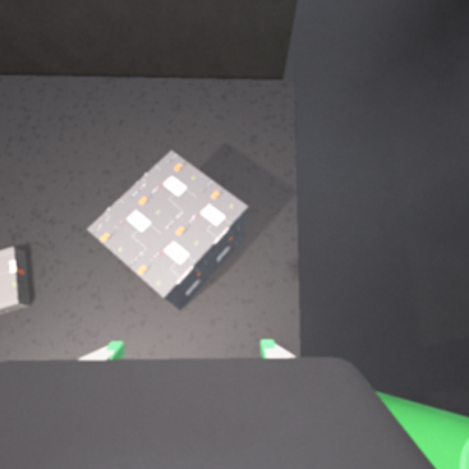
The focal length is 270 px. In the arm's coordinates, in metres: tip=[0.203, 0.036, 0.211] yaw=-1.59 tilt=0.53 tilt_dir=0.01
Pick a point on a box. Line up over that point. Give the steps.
Box: at (174, 228)
Where the gripper would land: (212, 349)
Gap right in the picture ≈ -0.034 m
Gap up in the picture ≈ 0.119 m
Picture right, in the arm's axes = (cos(yaw), sin(yaw)) = (cos(-1.59), sin(-1.59)) = (-0.019, -1.000)
Picture up, in the arm's axes = (-sin(yaw), cos(yaw)) = (1.000, -0.019)
Move = gap right × picture right + gap up × picture up = -0.034 × (-0.019, -1.000) + 0.119 × (1.000, -0.019) = (0.120, 0.032) m
New position = tip + move = (0.203, 0.036) + (0.120, 0.032) = (0.323, 0.068) m
Length of the move = √(0.120² + 0.032²) = 0.124 m
Lined up to begin with (within 0.02 m)? 0.124 ≥ 0.02, so no
